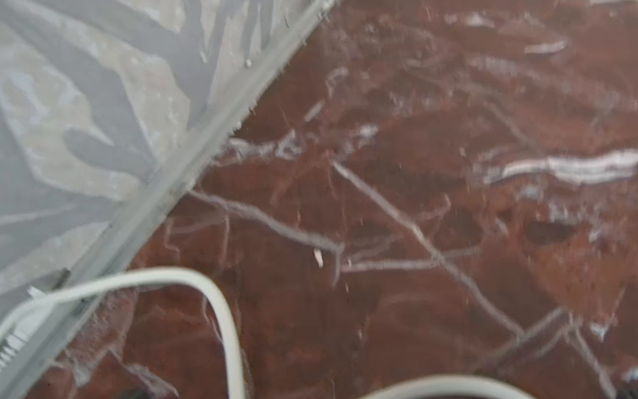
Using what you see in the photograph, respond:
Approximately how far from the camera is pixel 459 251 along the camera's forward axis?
23.6 centimetres

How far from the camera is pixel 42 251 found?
324mm

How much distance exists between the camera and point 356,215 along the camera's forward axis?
0.262 m

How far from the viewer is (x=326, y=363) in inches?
8.62

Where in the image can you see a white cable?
(404,394)

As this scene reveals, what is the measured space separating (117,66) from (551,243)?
29.8 cm

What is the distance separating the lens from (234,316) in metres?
0.242

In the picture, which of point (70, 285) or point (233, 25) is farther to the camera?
point (233, 25)

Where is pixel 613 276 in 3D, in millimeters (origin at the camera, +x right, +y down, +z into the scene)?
(144, 35, 212)

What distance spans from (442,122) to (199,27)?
0.218 metres

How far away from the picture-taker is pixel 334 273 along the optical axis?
0.801ft

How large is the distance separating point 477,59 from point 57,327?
11.92 inches

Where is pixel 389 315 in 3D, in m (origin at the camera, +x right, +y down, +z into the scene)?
(0.035, 0.051, 0.225)

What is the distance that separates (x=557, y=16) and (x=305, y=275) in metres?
0.276

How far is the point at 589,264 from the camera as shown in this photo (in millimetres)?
218

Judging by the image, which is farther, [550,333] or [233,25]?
[233,25]

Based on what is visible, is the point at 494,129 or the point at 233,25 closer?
the point at 494,129

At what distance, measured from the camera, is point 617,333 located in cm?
19.7
